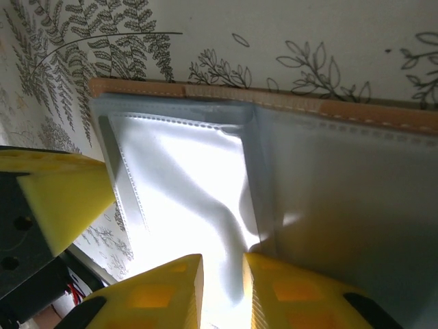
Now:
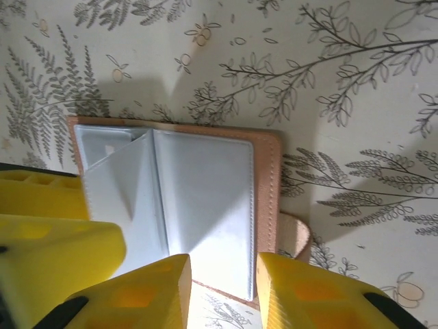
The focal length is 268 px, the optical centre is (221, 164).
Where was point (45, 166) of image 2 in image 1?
[68, 140]
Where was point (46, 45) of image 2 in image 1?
out of view
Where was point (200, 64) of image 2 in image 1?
out of view
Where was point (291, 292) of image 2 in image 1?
on the gripper
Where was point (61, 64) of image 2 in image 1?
out of view
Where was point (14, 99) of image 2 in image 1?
[19, 35]
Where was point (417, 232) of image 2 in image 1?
out of view
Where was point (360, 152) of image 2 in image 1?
out of view
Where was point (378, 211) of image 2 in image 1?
out of view
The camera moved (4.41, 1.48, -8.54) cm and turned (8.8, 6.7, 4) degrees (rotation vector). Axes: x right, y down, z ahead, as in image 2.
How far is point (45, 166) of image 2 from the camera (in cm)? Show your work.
Match in image 1: (68, 140)
Lens distortion: small
Without the rotation = (68, 140) rotated by (-8.8, -6.7, -4) degrees = (23, 194)
Shift in y = 194 - 166 = 28 px
Pixels from centre = 194 - 164 = 30 px
Depth = (focal length * move down - pixels from centre * move ahead) / shift = (268 * 1.48 - 30 * (-8.54)) / 28 = (396.64 - (-256.2)) / 28 = 652.84 / 28 = 23.3 cm
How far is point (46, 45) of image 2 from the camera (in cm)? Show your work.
Match in image 1: out of view, so can't triangulate
Depth by eye ≈ 18.5 cm
